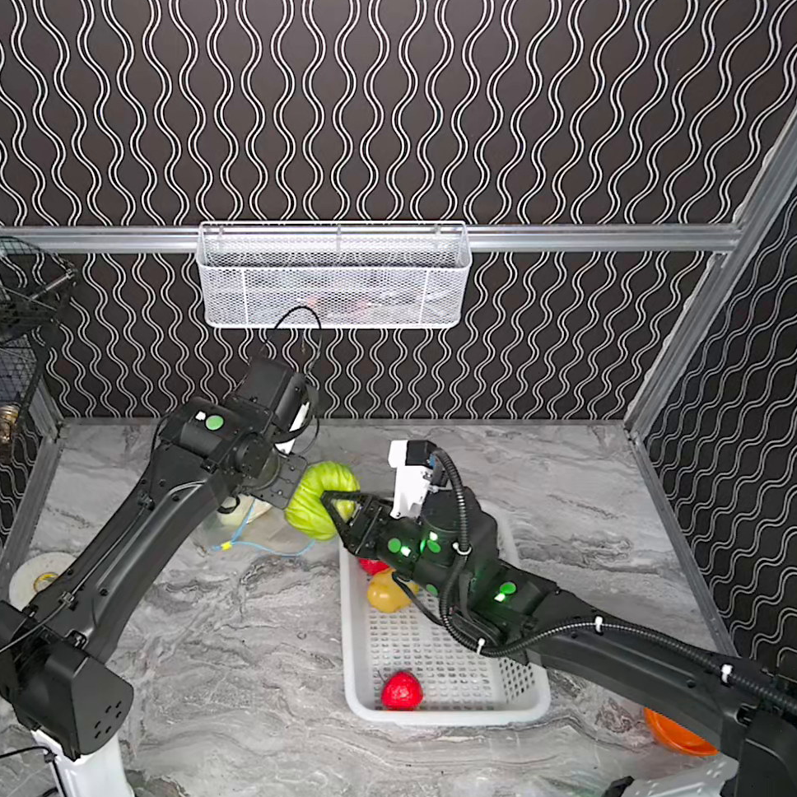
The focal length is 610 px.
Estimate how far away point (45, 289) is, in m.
0.93
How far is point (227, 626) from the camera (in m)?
0.96
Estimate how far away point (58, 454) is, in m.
1.20
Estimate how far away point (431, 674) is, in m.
0.90
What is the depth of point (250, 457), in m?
0.55
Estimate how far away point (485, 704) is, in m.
0.88
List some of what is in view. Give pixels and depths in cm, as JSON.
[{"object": "red toy fruit front", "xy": [401, 691], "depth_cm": 82.9}]
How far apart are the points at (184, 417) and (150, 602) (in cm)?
52.0
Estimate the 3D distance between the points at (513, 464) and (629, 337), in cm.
30.3
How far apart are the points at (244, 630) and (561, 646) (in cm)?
53.2
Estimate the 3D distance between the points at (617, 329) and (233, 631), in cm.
85.8
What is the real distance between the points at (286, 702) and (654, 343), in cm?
91.2
